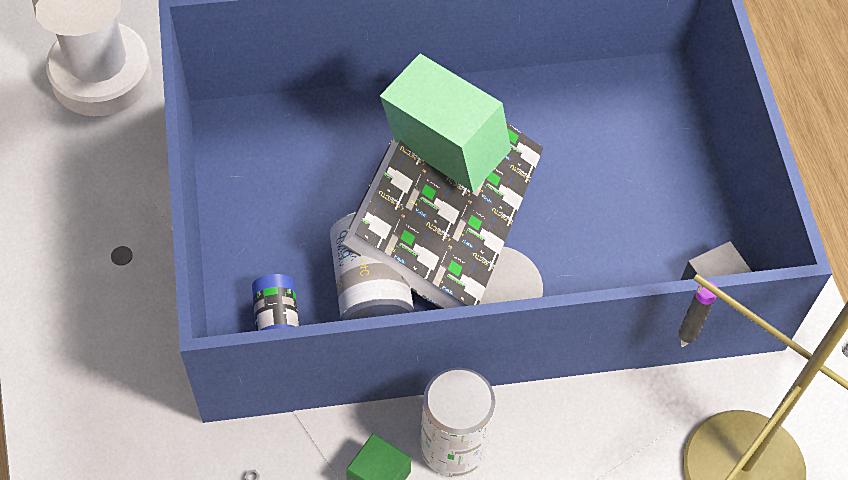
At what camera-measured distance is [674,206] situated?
1.476 m

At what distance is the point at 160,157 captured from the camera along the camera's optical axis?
1494 mm

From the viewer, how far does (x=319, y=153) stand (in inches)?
58.97

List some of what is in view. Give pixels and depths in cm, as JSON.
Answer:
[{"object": "can", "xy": [456, 421], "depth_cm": 121.7}, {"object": "marker", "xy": [696, 315], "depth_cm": 117.6}]

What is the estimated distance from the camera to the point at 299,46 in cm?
147.0

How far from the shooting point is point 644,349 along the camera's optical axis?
1.341 m

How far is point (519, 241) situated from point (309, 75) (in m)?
0.305

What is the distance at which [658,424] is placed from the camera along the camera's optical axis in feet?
4.433

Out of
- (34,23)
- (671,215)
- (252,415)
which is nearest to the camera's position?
(252,415)

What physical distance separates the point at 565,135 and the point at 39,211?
0.583m

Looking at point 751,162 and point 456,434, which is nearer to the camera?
point 456,434

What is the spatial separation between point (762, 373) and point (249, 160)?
59.4cm

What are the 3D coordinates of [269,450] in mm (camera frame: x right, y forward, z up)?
(-152, 1330, -207)

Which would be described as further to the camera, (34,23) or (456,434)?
(34,23)

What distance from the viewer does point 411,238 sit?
134.7 cm

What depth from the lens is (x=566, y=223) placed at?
1462mm

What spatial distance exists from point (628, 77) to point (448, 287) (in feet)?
1.245

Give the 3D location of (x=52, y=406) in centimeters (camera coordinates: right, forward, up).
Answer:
(-37.1, 134.7, -16.6)
